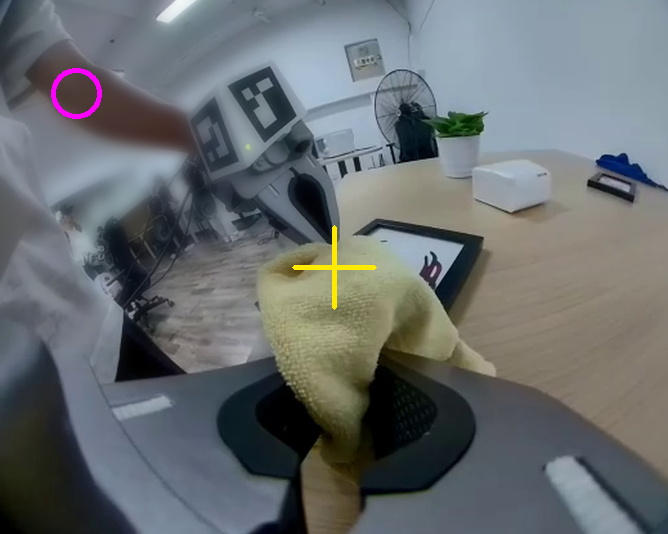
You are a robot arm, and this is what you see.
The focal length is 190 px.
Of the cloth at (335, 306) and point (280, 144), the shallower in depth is the cloth at (335, 306).
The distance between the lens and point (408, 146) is 197.8 centimetres.
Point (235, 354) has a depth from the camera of 114.9 centimetres.
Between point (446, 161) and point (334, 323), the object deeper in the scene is point (446, 161).
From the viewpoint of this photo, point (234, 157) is 12.4 centimetres away.
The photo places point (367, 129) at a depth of 245.8 centimetres.
